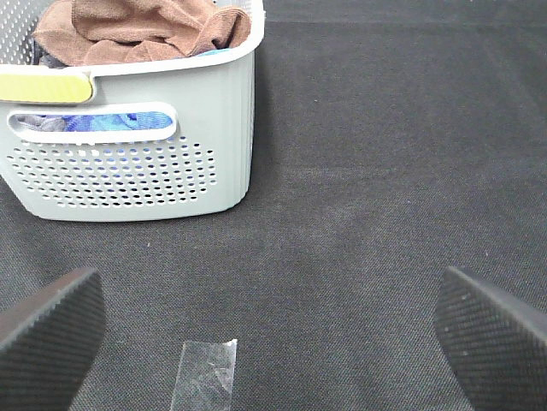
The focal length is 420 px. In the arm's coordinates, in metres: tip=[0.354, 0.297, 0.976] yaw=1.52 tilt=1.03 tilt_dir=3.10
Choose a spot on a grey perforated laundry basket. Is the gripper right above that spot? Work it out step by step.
Grey perforated laundry basket: at (185, 169)
Spot straight below the gripper: below the picture
Error right in the picture ≈ -0.076 m
Error up in the picture ≈ 0.195 m
Picture right, in the arm's axes = (cos(yaw), sin(yaw)) = (cos(1.52), sin(1.52)) = (0.051, 0.999)
Picture up, in the arm's axes = (-sin(yaw), cos(yaw)) = (-0.999, 0.051)
Move = error right × picture right + error up × picture up = -0.076 × (0.051, 0.999) + 0.195 × (-0.999, 0.051) = (-0.199, -0.066) m
New position = tip + move = (0.354, 0.297) + (-0.199, -0.066) = (0.155, 0.231) m
Distance to move = √((-0.199)² + (-0.066)²) = 0.210 m
Lined up (within 0.02 m)? 0.210 ≥ 0.02, so no
